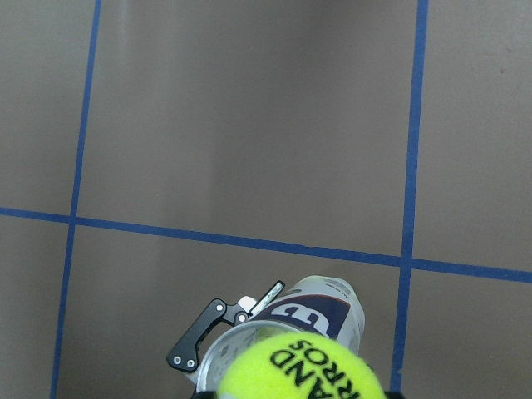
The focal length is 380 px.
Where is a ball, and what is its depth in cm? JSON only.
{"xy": [291, 365], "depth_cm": 11.0}
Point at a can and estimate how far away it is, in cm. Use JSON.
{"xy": [322, 305], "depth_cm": 24.7}
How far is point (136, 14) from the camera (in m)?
0.48
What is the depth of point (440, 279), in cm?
35.9
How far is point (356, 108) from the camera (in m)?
0.39
